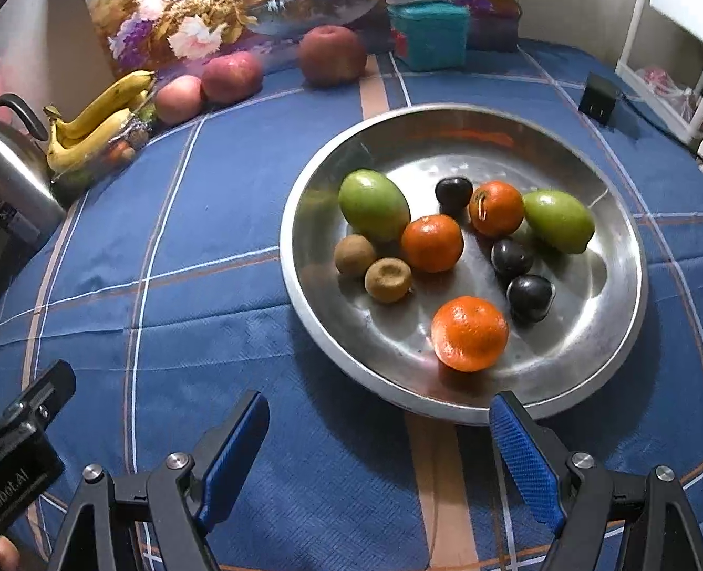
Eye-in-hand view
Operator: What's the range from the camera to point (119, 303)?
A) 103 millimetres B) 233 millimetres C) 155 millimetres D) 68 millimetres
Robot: B) 233 millimetres
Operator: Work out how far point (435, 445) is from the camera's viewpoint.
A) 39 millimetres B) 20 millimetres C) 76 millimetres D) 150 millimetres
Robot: D) 150 millimetres
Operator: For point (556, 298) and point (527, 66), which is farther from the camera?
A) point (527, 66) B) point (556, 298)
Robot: A) point (527, 66)
